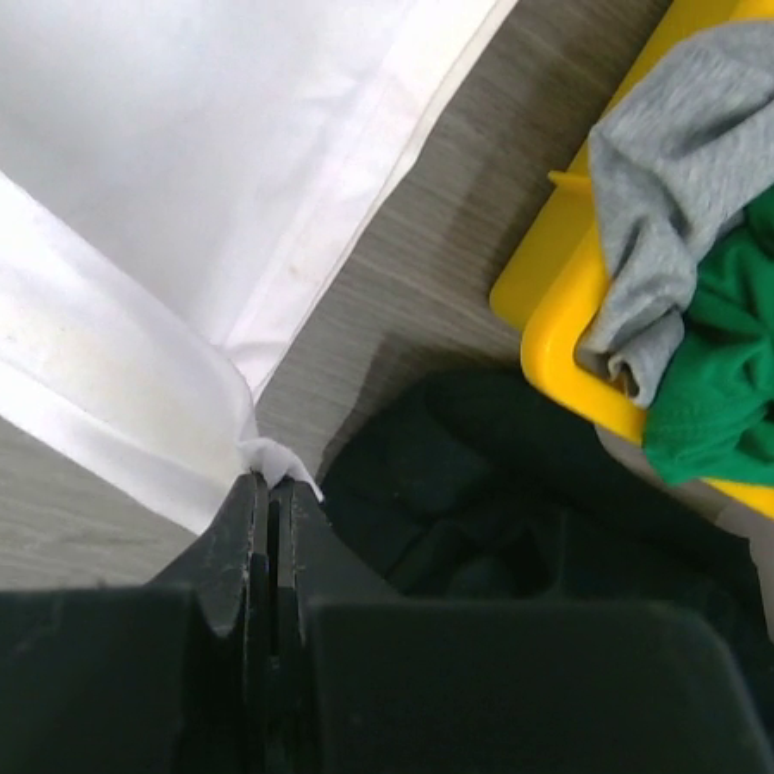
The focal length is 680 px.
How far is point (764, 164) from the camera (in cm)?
17.0
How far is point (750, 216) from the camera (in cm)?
20.7
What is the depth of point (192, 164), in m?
0.213
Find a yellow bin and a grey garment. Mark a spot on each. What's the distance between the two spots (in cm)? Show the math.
Yellow bin: pixel (550, 292), depth ≈ 20.2 cm
Grey garment: pixel (738, 107), depth ≈ 16.8 cm
Offset in the image plane ≈ 5.3 cm
Depth offset = 20.2 - 16.8 = 3.4 cm
Total distance = √(offset in the image plane² + depth offset²) = √(5.3² + 3.4²) = 6.3 cm
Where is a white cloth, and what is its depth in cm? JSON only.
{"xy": [93, 205], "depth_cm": 21.1}
